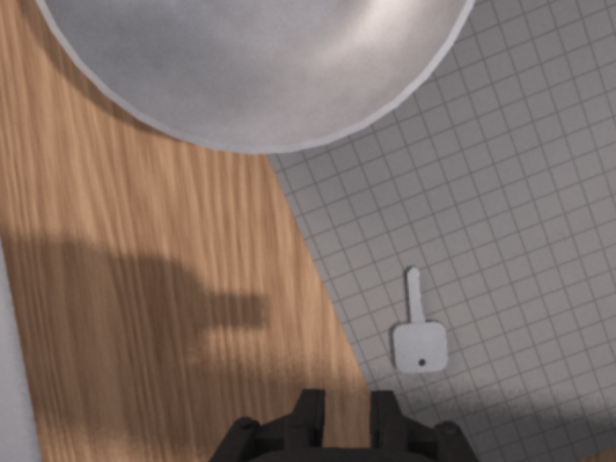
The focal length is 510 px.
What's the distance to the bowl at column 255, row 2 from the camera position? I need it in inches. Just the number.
9.3
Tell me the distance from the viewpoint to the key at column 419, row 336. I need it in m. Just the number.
0.260
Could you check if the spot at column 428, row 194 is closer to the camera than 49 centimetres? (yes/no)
yes
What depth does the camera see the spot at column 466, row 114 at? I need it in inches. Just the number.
9.4
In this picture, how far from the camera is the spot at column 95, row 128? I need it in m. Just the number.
0.262
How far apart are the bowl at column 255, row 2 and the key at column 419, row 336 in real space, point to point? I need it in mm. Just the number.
181
